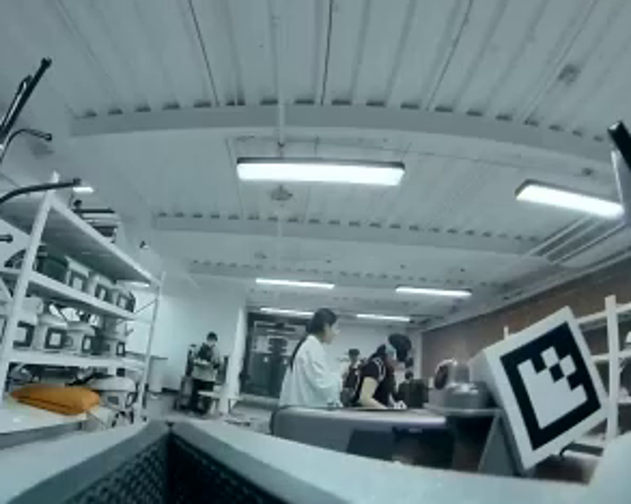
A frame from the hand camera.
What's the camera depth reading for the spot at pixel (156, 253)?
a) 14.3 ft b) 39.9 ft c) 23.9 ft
a)
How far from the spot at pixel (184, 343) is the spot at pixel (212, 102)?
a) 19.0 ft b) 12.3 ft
b)
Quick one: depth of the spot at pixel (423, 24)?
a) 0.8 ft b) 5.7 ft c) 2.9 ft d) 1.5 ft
b)
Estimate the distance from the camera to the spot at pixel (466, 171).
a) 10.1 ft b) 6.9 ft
a)
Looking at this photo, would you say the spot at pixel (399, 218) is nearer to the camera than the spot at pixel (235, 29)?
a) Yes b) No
b)
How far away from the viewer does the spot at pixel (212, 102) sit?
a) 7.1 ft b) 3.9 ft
a)
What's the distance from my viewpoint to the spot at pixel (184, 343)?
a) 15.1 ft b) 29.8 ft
a)
